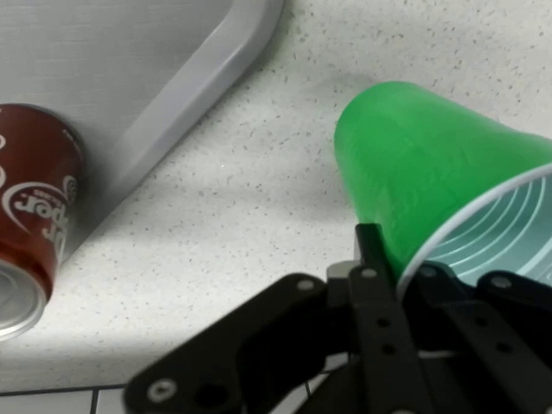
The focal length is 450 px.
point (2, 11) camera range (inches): 8.0
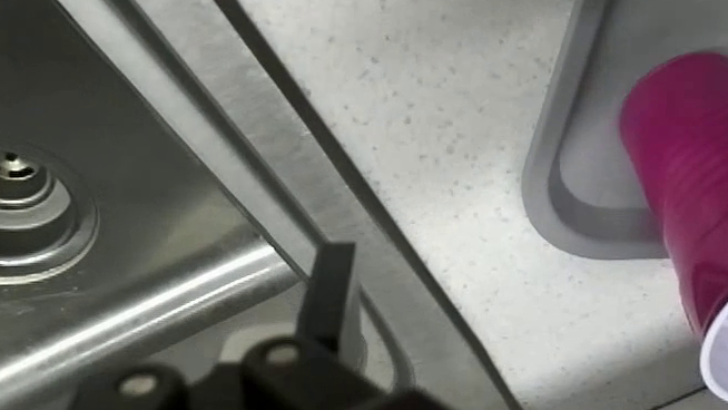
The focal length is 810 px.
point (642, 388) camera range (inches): 19.0
